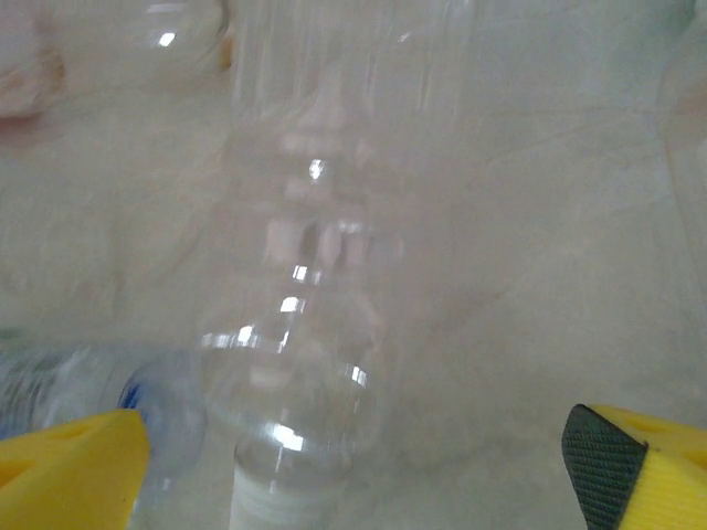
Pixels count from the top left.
Prompt: State the lateral offset of the blue-capped bottle at (99,398) with respect to the gripper tips.
Response: left: 6.7 centimeters

Prompt: What forward advance puts the fingertips level with the blue-capped bottle at (99,398)?
Response: 1.8 centimeters

